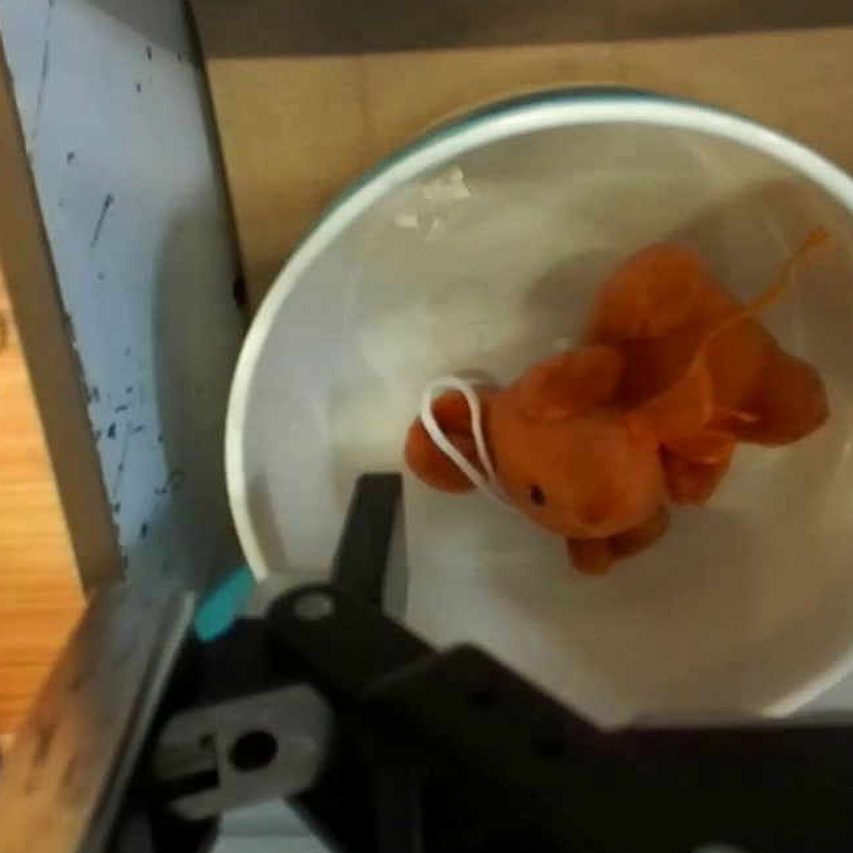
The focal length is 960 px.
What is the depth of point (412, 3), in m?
0.194
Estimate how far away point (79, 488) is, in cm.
14.7
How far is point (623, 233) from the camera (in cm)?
19.7
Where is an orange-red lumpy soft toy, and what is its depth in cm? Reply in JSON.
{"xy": [618, 426], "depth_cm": 18.6}
